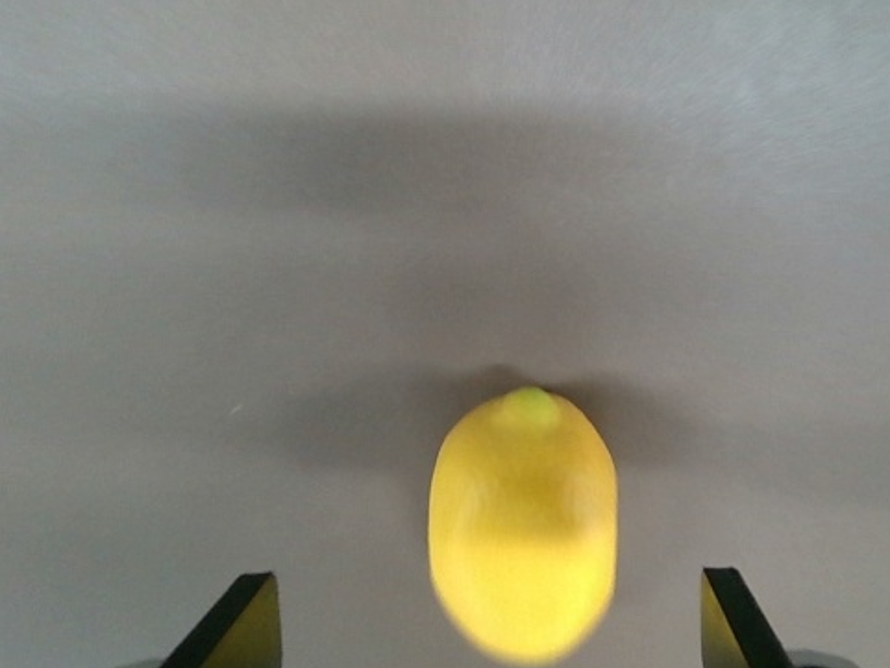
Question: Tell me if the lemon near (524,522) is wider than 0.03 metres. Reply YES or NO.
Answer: YES

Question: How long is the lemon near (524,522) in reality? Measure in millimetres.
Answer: 85

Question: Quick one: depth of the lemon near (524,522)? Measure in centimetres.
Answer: 20.1

